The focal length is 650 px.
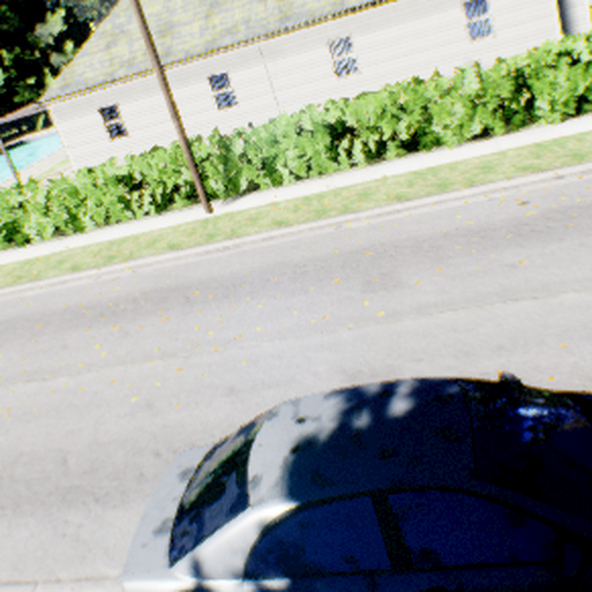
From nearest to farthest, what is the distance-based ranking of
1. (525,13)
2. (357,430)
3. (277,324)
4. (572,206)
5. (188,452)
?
(357,430) → (188,452) → (277,324) → (572,206) → (525,13)

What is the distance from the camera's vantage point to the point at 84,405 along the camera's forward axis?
10.1 m

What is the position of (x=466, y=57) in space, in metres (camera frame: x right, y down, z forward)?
(6.30, -8.82, 23.32)

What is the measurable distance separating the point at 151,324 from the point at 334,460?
25.2 feet

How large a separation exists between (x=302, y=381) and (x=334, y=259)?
3.76 meters

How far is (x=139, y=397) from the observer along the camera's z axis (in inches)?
387

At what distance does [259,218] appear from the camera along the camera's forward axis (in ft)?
49.9

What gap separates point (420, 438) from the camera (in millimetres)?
4902

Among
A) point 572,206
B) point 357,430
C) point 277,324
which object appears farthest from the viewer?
point 572,206

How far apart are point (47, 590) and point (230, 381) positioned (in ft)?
11.3

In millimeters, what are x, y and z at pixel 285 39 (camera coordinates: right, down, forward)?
(-395, -9849, 23892)

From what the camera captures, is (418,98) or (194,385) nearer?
(194,385)

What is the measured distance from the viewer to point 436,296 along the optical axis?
9979mm

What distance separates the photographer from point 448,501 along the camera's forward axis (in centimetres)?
453

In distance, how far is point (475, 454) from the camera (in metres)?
4.73

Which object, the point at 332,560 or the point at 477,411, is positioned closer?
the point at 332,560

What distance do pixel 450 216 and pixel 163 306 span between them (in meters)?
5.76

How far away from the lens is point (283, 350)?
32.3ft

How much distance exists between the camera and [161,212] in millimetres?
18136

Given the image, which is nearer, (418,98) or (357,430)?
(357,430)

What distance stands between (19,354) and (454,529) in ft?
33.4

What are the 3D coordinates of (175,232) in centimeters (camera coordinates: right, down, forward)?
(-301, -162, 1609)

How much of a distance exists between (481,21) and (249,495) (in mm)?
22521
